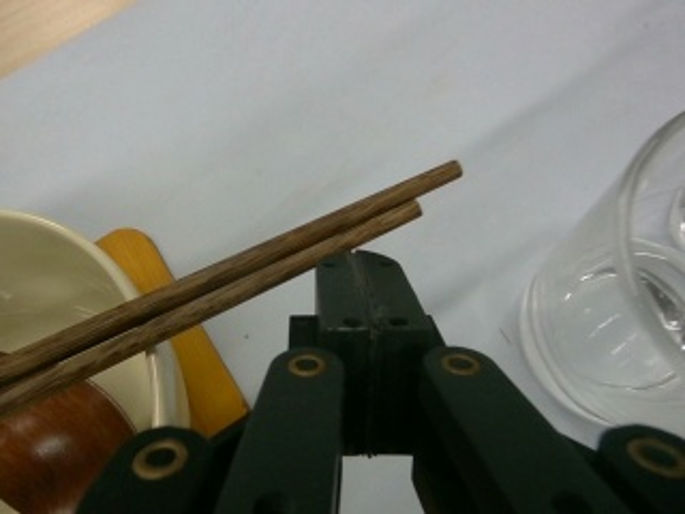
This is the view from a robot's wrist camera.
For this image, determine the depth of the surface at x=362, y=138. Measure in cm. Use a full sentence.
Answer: The camera sees the surface at x=362, y=138 at a depth of 20.2 centimetres.
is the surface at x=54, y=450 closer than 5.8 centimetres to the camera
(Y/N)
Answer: N
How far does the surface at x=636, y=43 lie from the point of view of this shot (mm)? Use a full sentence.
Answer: Along the camera's viewing axis, the surface at x=636, y=43 is 213 millimetres out.
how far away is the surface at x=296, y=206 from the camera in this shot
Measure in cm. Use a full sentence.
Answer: The distance from the camera to the surface at x=296, y=206 is 19.2 centimetres.
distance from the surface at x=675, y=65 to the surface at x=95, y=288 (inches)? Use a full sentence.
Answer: The estimated distance from the surface at x=95, y=288 to the surface at x=675, y=65 is 9.8 inches.
